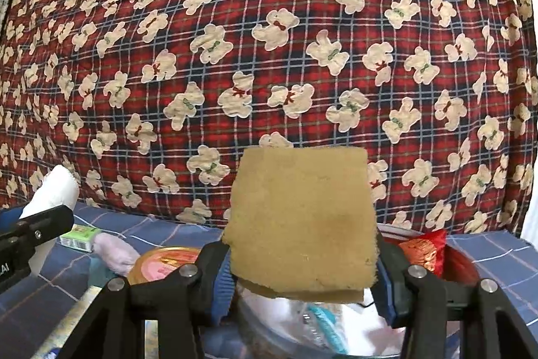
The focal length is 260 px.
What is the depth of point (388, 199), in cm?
45.5
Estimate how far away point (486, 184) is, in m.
0.447
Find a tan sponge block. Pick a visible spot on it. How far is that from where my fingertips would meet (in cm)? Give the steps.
Where the fingertips would meet: pixel (303, 225), depth ≈ 12.9 cm
Tan sponge block: pixel (301, 229), depth ≈ 8.9 cm
Ahead = object depth - fingertip depth = 8.9 - 12.9 = -4.0 cm
Right of the fingertips ≈ -0.1 cm
Down from the fingertips ≈ -1.0 cm
Straight-line distance = √(ahead² + right² + down²) = √((-4.0)² + (-0.1)² + (-1.0)²) = 4.1 cm
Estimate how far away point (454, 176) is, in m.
0.442
